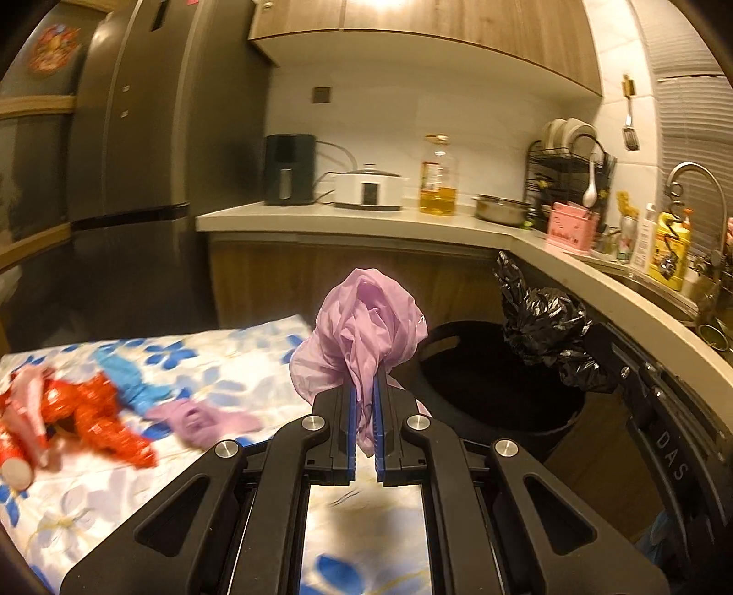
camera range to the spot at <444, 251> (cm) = 80.5
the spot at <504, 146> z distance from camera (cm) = 112.7
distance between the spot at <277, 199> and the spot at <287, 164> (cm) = 14.7
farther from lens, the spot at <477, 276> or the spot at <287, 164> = spot at <287, 164>
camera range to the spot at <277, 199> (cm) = 101.1
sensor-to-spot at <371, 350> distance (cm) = 10.8
